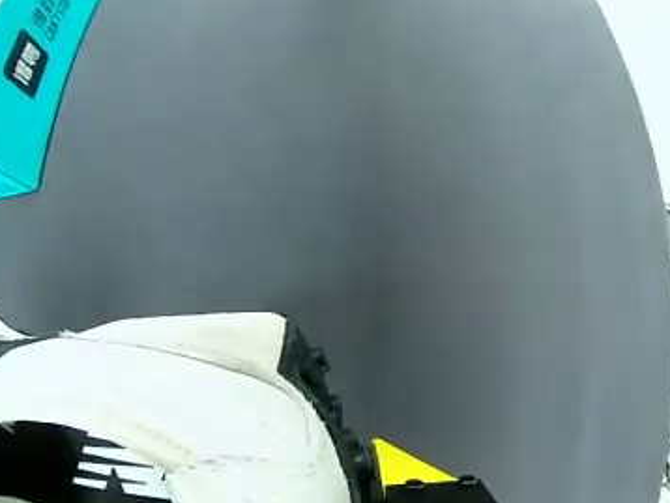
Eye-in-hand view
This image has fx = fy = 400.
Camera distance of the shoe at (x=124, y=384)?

Looks like 7 cm.

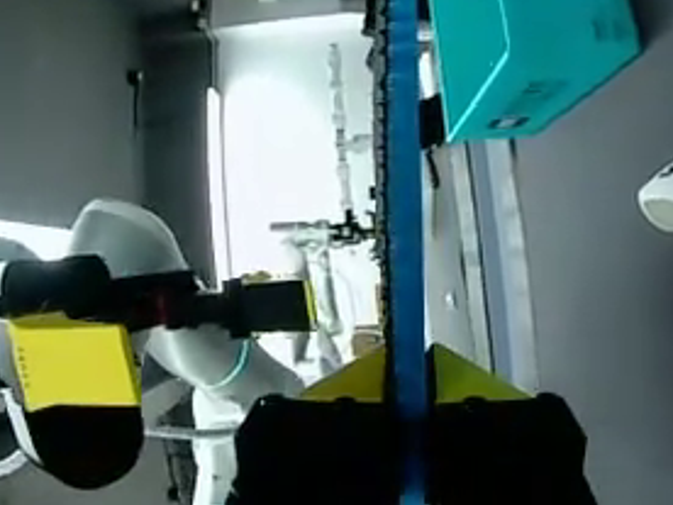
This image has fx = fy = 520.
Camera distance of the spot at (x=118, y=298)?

Looks like 23 cm.

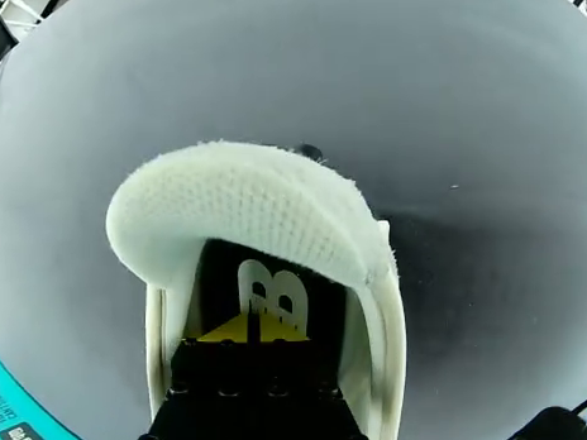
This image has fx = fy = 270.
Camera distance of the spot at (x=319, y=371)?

Looks like 7 cm.

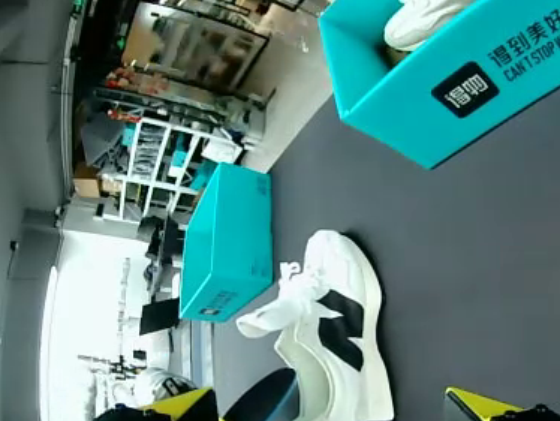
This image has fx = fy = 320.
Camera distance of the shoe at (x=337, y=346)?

Looks like 33 cm.

